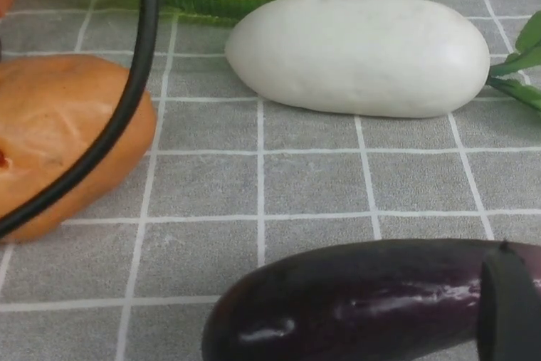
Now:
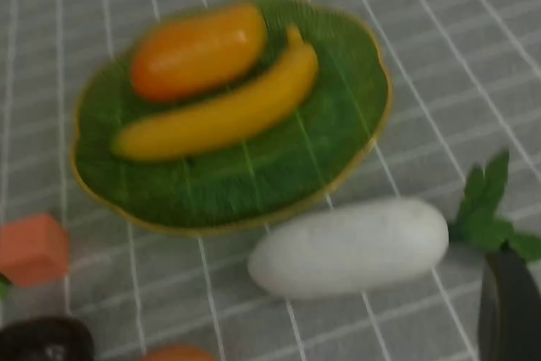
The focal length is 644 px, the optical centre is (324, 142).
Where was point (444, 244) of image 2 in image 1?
[481, 77]
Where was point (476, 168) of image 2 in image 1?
[540, 12]
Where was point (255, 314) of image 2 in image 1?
[215, 108]
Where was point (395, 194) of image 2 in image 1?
hidden
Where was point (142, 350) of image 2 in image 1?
hidden
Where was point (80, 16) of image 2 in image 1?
out of view
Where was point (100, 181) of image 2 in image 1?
out of view
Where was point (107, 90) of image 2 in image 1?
out of view
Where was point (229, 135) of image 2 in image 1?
out of view
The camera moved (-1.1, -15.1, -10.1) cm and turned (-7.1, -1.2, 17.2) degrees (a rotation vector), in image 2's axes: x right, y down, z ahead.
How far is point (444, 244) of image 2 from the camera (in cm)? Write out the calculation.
Match in image 1: (481, 77)
Lens distortion: small
Without the rotation = (481, 77) rotated by (7.1, 1.2, -17.2) degrees = (460, -52)
Parallax in y = -52 - 244 = -296 px
Pixels from centre = -52 - 142 = -194 px
Depth = (focal length * move down - pixels from centre * move ahead) / parallax = (644 * (-15.1) - (-194) * (-10.1)) / (-296) = (-9724.4 - 1959.4) / (-296) = -11683.8 / (-296) = 39.5 cm
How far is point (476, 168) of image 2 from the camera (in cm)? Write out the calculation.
Match in image 1: (540, 12)
Lens distortion: small
Without the rotation = (540, 12) rotated by (7.1, 1.2, -17.2) degrees = (501, -138)
Parallax in y = -138 - 168 = -306 px
Pixels from centre = -138 - 142 = -280 px
Depth = (focal length * move down - pixels from centre * move ahead) / parallax = (644 * (-15.1) - (-280) * (-10.1)) / (-306) = (-9724.4 - 2828) / (-306) = -12552.4 / (-306) = 41.0 cm
